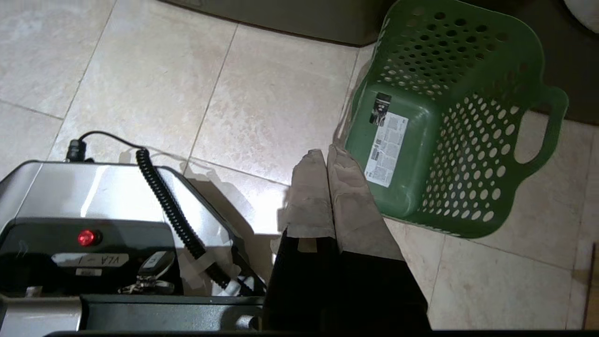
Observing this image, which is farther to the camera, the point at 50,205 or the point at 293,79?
the point at 293,79

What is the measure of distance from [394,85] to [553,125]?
0.41 m

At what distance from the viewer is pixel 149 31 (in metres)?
0.83

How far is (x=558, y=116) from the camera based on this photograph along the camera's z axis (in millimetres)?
431

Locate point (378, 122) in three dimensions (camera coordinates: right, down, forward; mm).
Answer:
(214, -121, 802)

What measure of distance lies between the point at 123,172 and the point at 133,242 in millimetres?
120

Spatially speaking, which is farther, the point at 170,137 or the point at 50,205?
the point at 170,137

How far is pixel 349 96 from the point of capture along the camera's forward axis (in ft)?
2.67

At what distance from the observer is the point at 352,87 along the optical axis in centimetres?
81.6

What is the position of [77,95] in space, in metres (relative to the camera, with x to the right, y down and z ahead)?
(-0.584, -0.191, 0.795)

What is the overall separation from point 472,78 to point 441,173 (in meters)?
0.21

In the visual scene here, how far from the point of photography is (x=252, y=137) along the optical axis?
788mm

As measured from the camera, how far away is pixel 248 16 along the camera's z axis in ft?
2.58

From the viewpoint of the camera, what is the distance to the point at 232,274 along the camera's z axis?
47.1 centimetres

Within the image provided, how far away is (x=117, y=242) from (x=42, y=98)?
1.858 feet

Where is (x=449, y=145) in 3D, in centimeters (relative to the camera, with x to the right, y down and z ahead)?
(35.2, -5.2, 70.0)

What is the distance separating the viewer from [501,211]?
18.49 inches

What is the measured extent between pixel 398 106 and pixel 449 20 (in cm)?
29.0

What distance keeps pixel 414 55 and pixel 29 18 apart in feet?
3.35

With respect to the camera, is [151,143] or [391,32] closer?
[391,32]

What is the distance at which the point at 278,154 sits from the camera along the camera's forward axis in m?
0.78
